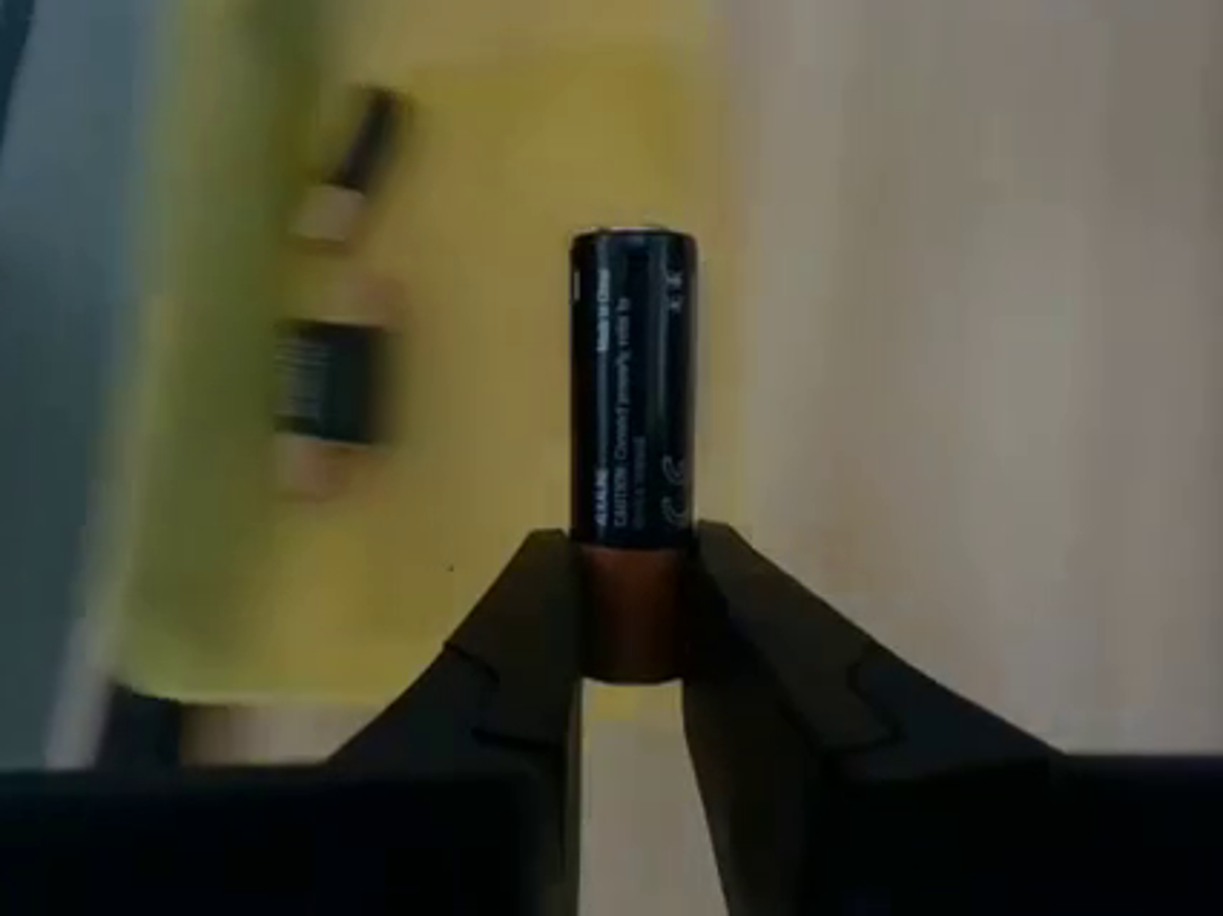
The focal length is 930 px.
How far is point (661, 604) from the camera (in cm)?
9.5
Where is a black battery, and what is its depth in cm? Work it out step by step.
Location: (633, 259)
Endpoints: (634, 228), (634, 547)
Size in pixels = 547 - 228 = 319 px
Physical size: about 3.3 cm
Distance from the camera = focal length * physical size / size in pixels = 930 * 3.3 / 319 = 9.6 cm
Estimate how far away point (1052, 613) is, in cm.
20.7
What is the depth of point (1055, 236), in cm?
22.1
